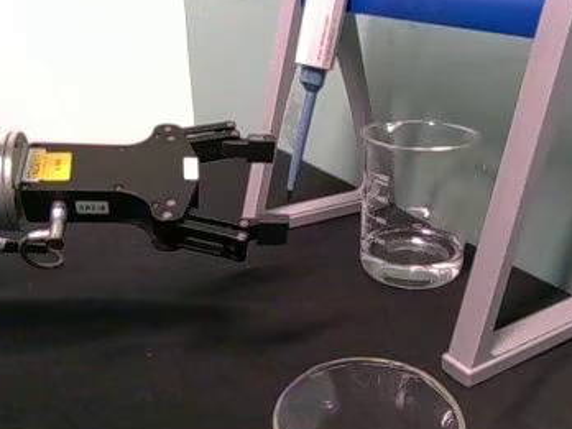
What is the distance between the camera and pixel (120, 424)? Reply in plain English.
It's roughly 0.37 meters from the lens.
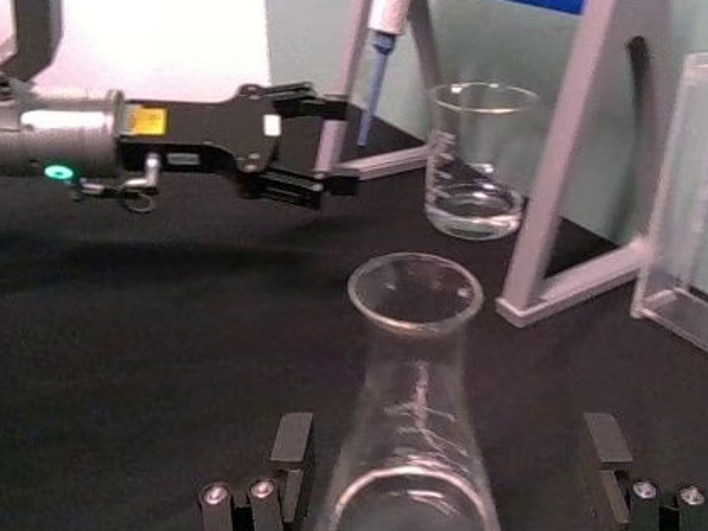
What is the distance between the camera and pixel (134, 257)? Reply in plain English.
It's roughly 0.54 meters from the lens.
